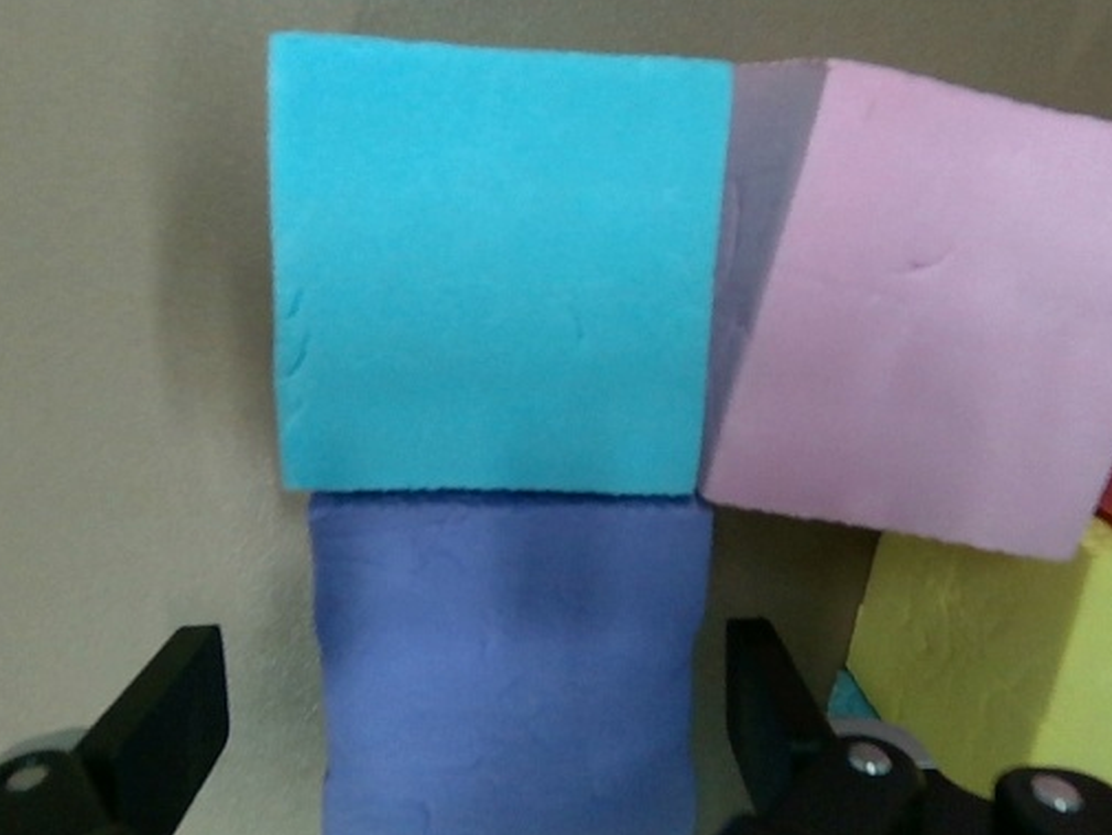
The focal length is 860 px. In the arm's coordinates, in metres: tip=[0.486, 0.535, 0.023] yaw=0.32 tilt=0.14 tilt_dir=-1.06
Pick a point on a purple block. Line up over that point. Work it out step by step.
Purple block: at (511, 673)
Spot straight below the gripper: (477, 631)
Gap right in the image ~ 0.006 m
Gap up in the image ~ 0.021 m (as if seen from straight overhead; perspective puts the point's pixel below the landing spot)
Image right, in the arm's axes = (cos(yaw), sin(yaw)) = (cos(0.32), sin(0.32)) = (0.949, 0.315)
Image up, in the arm's axes = (-sin(yaw), cos(yaw)) = (-0.315, 0.949)
Move = gap right * image right + gap up * image up = 0.006 * (0.949, 0.315) + 0.021 * (-0.315, 0.949) = (-0.001, 0.022) m
Goal = tip + move = (0.486, 0.535) + (-0.001, 0.022) = (0.485, 0.557) m
Length of the move = sqrt((-0.001)**2 + 0.022**2) = 0.022 m
Already lined up (within 0.02 m)? 0.022 >= 0.02, so no
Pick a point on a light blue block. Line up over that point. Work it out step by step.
Light blue block: at (496, 263)
Spot straight below the gripper: (477, 631)
Gap right in the image ~ 0.006 m
Gap up in the image ~ 0.079 m
Image right, in the arm's axes = (cos(yaw), sin(yaw)) = (cos(0.32), sin(0.32)) = (0.949, 0.315)
Image up, in the arm's axes = (-sin(yaw), cos(yaw)) = (-0.315, 0.949)
Move = gap right * image right + gap up * image up = 0.006 * (0.949, 0.315) + 0.079 * (-0.315, 0.949) = (-0.019, 0.077) m
Goal = tip + move = (0.486, 0.535) + (-0.019, 0.077) = (0.467, 0.612) m
Length of the move = sqrt((-0.019)**2 + 0.077**2) = 0.079 m
Already lined up (within 0.02 m)? 0.079 >= 0.02, so no
